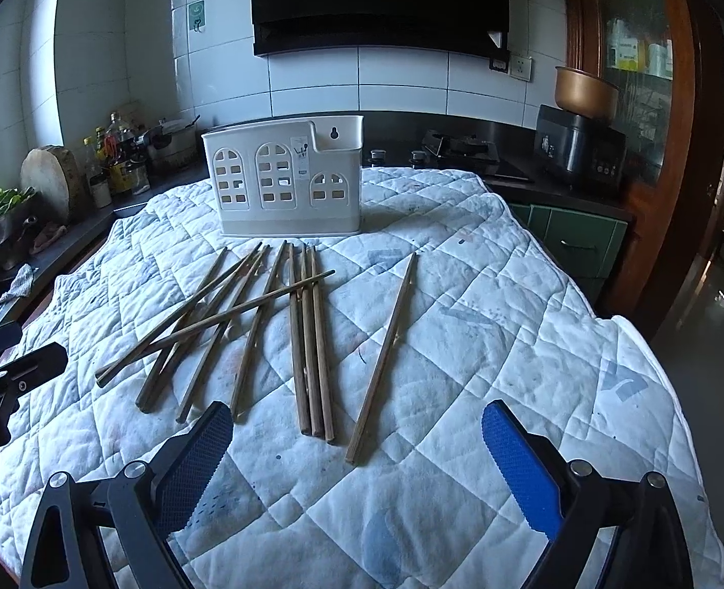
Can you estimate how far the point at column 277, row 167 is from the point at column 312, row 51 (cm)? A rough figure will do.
93 centimetres
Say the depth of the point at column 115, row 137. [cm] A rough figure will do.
68 centimetres
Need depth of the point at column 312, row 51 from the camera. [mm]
884 millimetres
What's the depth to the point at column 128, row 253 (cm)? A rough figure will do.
39 centimetres
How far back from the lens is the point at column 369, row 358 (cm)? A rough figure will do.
23 centimetres
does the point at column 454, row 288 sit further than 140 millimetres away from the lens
Yes
